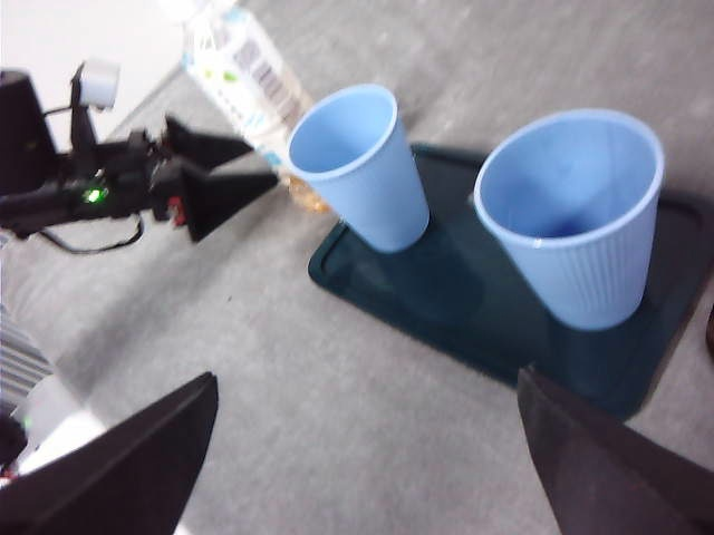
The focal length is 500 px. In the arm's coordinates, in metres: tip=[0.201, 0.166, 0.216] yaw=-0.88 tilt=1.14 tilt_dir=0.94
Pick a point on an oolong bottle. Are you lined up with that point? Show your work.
Oolong bottle: at (251, 73)
Going straight down, the gripper lands: below the image
Gap right in the image ≈ -0.112 m
Gap up in the image ≈ 0.288 m
Image right, in the arm's axes = (cos(yaw), sin(yaw)) = (cos(-0.88), sin(-0.88)) = (0.637, -0.771)
Image up, in the arm's axes = (-sin(yaw), cos(yaw)) = (0.771, 0.637)
Move = gap right · image right + gap up · image up = -0.112 · (0.637, -0.771) + 0.288 · (0.771, 0.637) = (0.151, 0.270) m
Target = tip + move = (0.201, 0.166) + (0.151, 0.270) = (0.352, 0.436) m
Distance to move = √(0.151² + 0.270²) = 0.309 m
Lined up (within 0.02 m)? 0.309 ≥ 0.02, so no
